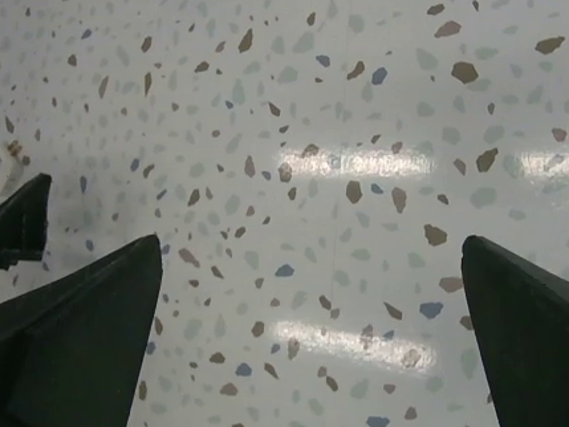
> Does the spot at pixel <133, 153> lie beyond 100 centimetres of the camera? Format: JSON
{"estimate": false}
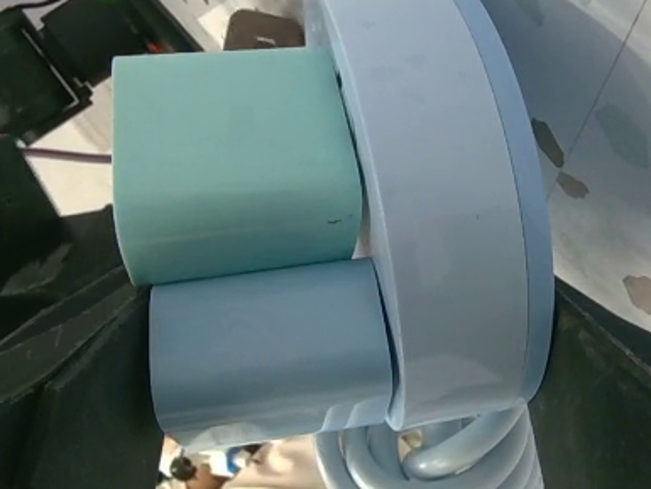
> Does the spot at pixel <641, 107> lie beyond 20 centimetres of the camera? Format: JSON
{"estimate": false}
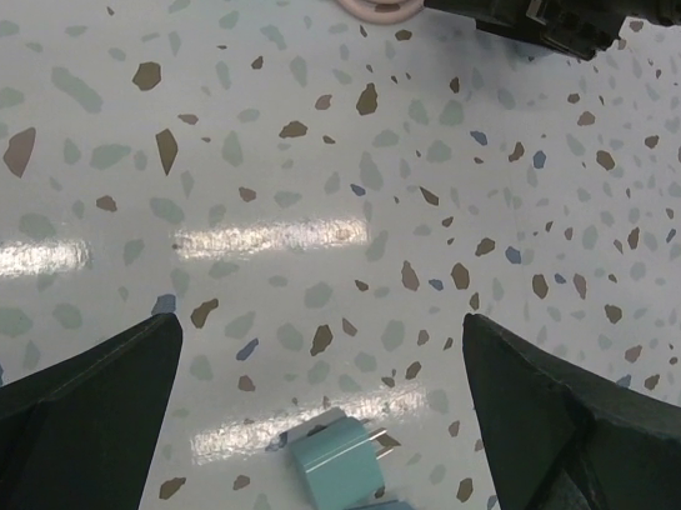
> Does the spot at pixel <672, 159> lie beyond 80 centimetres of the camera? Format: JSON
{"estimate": false}
